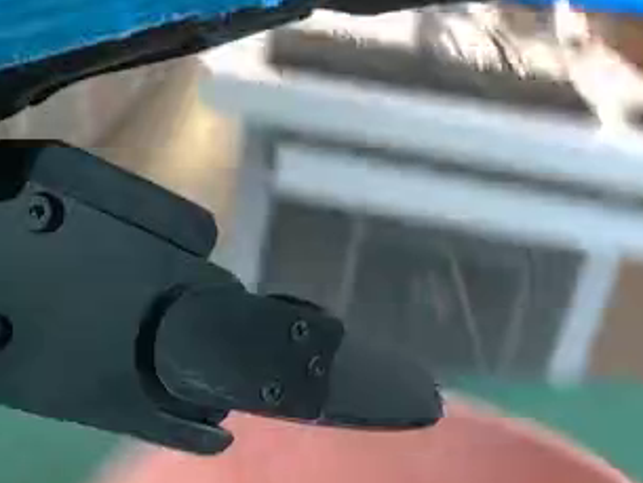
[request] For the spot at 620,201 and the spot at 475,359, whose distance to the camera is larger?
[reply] The spot at 475,359
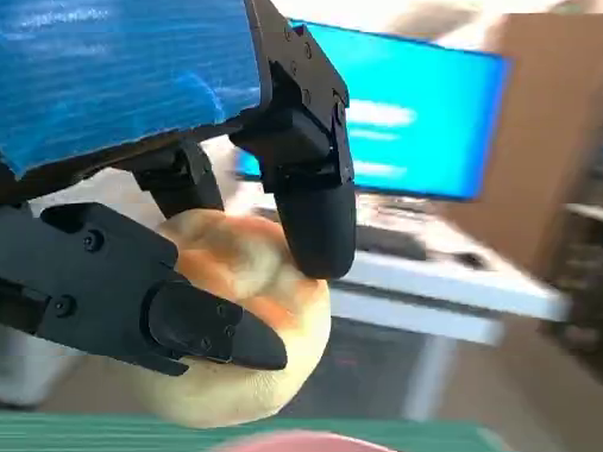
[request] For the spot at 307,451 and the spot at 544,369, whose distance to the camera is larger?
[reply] The spot at 544,369
